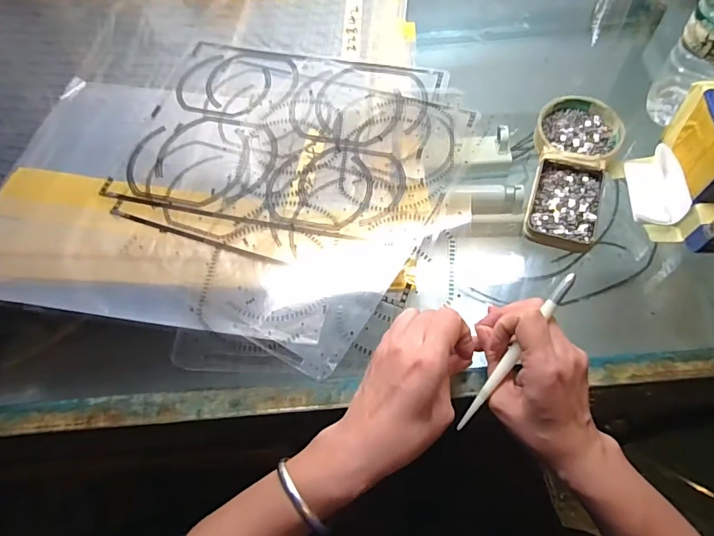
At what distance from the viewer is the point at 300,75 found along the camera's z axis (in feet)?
1.691

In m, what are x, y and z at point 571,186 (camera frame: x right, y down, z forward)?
(0.205, -0.077, 0.408)

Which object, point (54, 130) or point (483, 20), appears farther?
point (483, 20)

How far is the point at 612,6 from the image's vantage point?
2.269 ft

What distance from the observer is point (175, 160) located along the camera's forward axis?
0.478m

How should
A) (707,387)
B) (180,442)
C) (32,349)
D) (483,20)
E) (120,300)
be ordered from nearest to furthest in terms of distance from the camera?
1. (120,300)
2. (180,442)
3. (32,349)
4. (483,20)
5. (707,387)

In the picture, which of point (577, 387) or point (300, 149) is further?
point (300, 149)

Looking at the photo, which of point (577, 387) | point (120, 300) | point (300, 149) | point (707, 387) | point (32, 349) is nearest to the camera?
point (577, 387)

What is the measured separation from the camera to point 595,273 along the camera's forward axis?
22.27 inches

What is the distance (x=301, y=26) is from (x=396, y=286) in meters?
0.363

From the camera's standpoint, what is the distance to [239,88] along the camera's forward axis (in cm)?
52.0

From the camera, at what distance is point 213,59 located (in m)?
0.547

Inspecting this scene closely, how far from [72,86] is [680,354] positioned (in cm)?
66.7

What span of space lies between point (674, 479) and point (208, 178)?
120.1cm

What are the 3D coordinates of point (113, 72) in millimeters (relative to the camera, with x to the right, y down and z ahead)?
(-277, -225, 558)

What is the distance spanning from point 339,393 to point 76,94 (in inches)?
17.65

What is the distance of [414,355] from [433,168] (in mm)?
204

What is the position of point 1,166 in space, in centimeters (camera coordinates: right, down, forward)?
(-35.6, -10.3, 50.3)

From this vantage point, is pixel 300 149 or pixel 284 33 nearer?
pixel 300 149

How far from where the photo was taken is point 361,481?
0.289m

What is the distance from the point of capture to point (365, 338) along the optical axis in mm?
376

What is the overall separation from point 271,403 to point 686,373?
333 mm

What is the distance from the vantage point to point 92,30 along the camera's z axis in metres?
0.600
